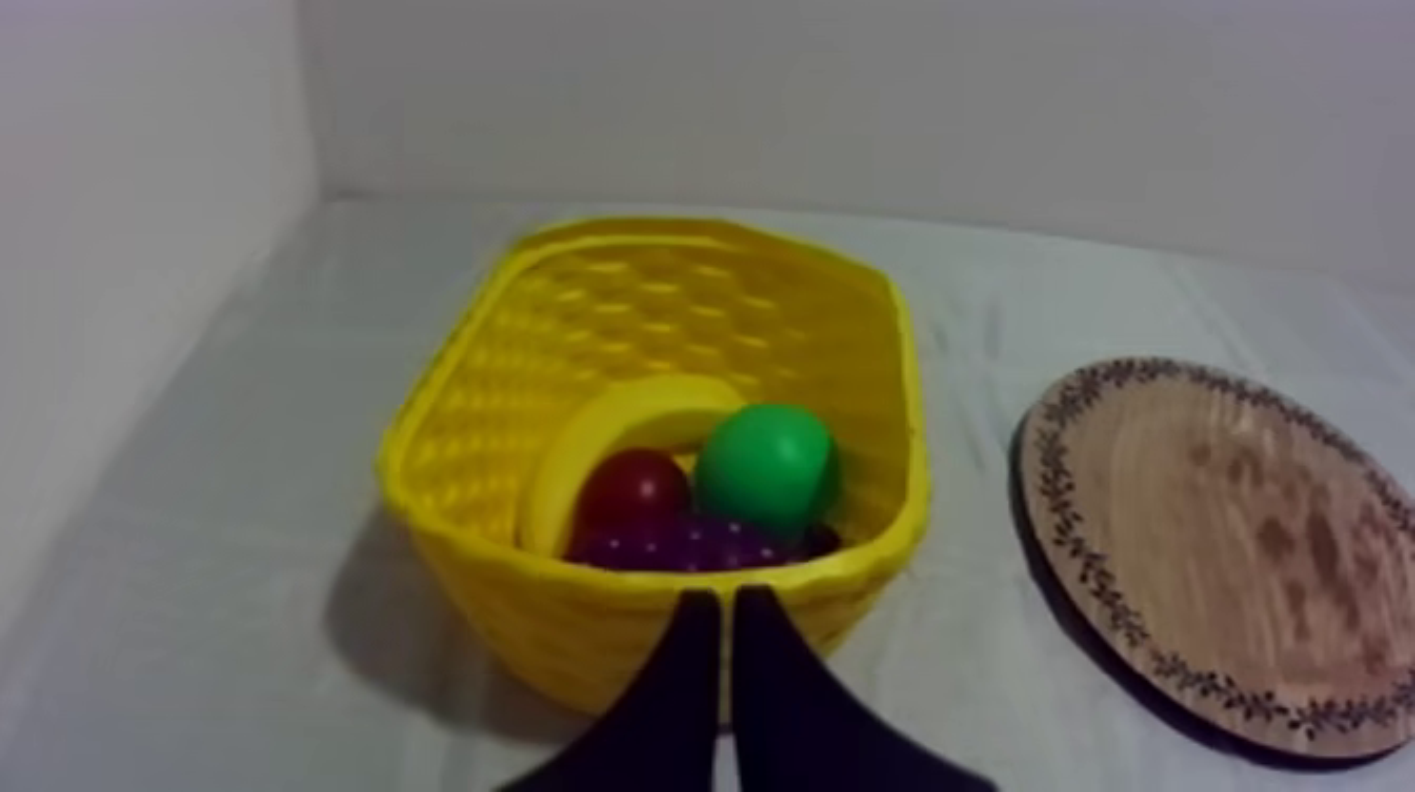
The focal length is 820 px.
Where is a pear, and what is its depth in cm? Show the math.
Pixel: (765, 468)
Opposite edges: (706, 444), (838, 488)
Size in the image = √((838 − 706)² + (488 − 444)²) = 139 px
True size ≈ 5.9 cm
Distance from the camera = focal length × true size ÷ size in the image = 820 × 5.9 ÷ 139 = 34.8 cm
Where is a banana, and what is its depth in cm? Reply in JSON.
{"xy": [609, 432], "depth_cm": 38.0}
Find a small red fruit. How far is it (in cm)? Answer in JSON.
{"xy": [630, 496], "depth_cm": 32.9}
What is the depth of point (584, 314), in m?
0.39
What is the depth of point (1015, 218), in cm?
65.3
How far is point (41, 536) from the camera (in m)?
0.32
